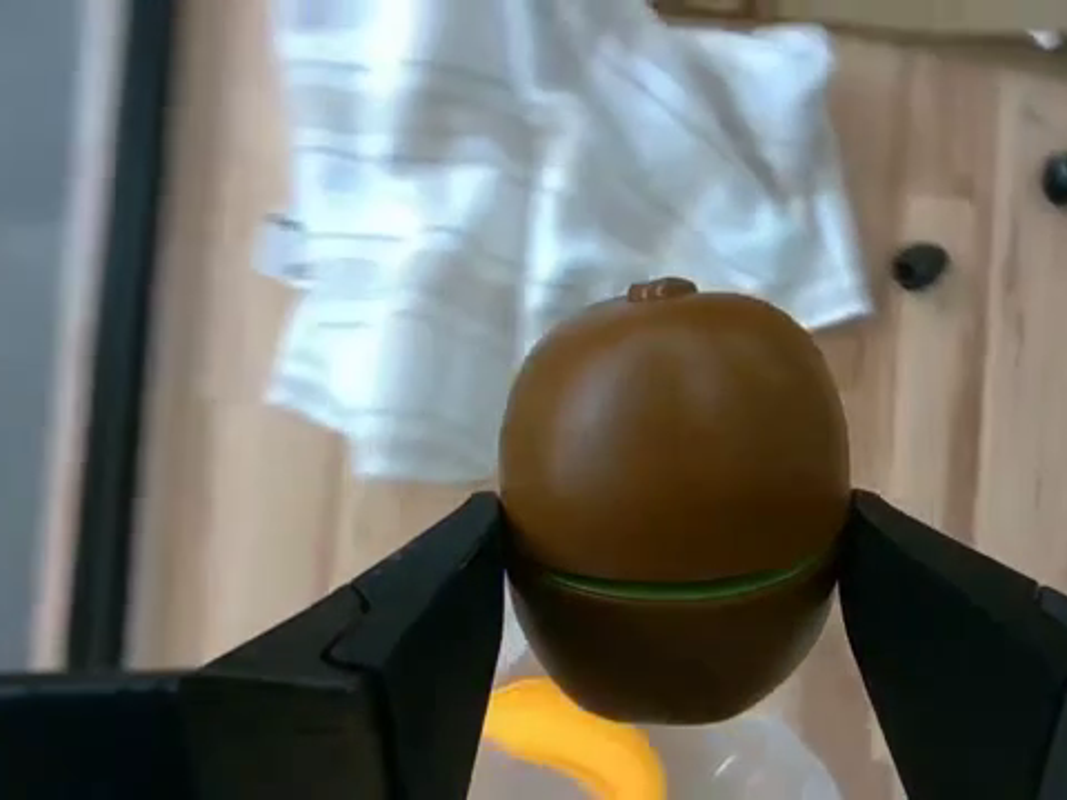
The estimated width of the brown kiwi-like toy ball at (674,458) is 4.5 centimetres.
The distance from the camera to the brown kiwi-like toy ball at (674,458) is 8.6 centimetres.
